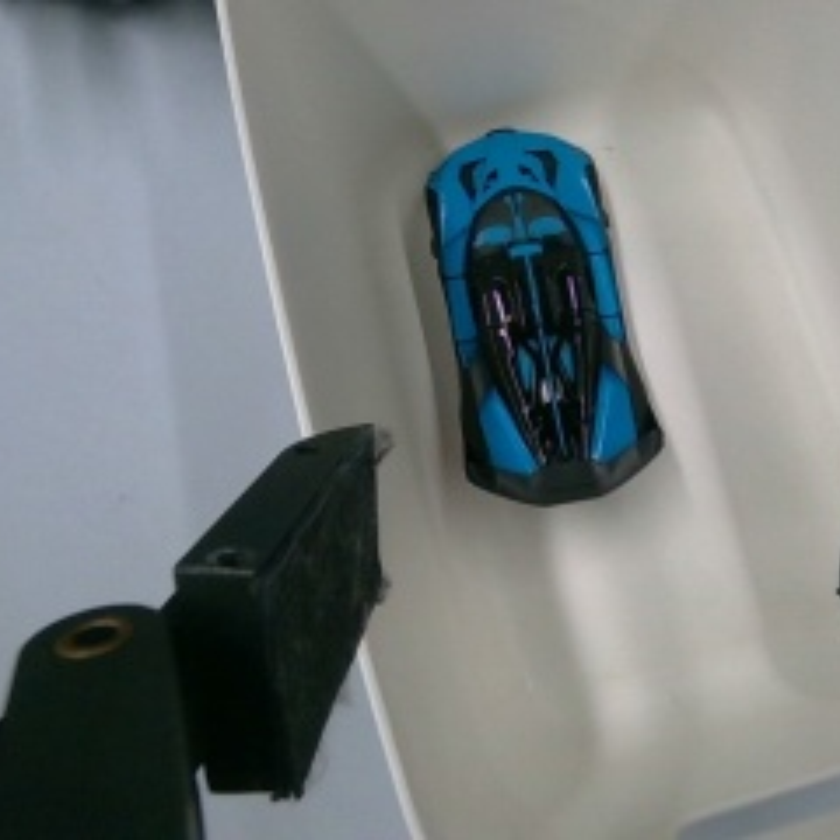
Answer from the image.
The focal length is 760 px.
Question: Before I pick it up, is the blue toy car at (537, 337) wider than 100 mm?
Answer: no

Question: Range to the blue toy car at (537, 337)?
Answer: 26.7 cm

